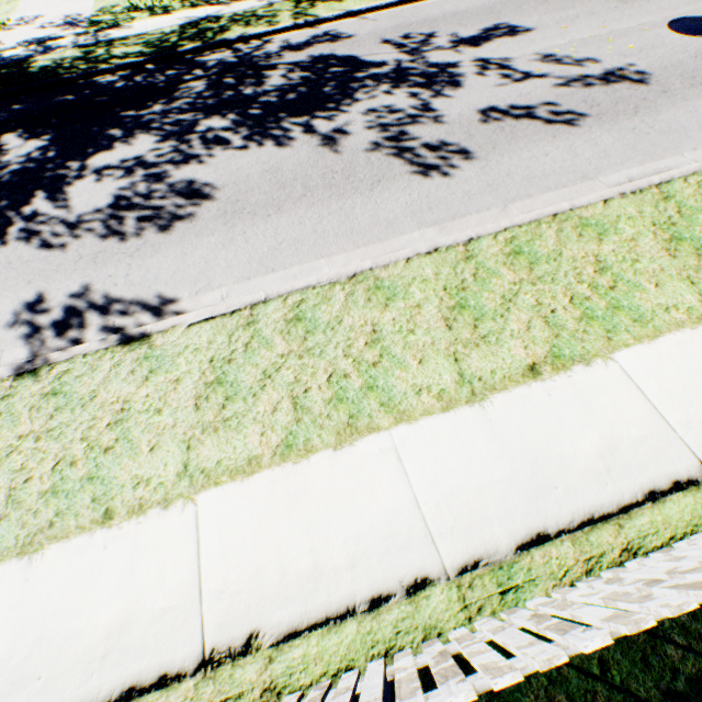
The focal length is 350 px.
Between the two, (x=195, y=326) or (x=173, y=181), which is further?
(x=173, y=181)

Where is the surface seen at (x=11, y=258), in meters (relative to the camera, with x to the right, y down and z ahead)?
(-4.99, -1.36, 5.16)

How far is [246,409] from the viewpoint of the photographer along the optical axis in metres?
3.39

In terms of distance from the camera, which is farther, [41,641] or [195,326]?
[195,326]

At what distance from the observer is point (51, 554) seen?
2877 mm

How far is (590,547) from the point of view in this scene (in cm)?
255

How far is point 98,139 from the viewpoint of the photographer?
22.6 ft

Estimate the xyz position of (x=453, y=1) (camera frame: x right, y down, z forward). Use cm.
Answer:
(268, -911, 916)

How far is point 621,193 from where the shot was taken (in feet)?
14.8

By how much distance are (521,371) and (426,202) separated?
9.40 ft

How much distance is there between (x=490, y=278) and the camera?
3975 millimetres

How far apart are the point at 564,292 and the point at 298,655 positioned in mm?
4029

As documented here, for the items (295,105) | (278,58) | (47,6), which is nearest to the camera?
(295,105)

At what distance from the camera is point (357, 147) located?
587 cm

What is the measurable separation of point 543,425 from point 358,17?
1136cm

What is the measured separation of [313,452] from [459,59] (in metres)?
8.47

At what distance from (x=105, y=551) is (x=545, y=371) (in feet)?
13.5

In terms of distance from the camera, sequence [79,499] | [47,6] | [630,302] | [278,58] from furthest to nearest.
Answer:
[47,6], [278,58], [630,302], [79,499]

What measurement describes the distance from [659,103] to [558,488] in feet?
22.3

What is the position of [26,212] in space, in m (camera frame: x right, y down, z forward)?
(-5.32, -2.28, 5.76)

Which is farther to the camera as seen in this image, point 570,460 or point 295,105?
point 295,105

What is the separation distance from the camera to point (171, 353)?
3834 millimetres

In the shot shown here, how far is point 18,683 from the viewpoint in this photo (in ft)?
8.04
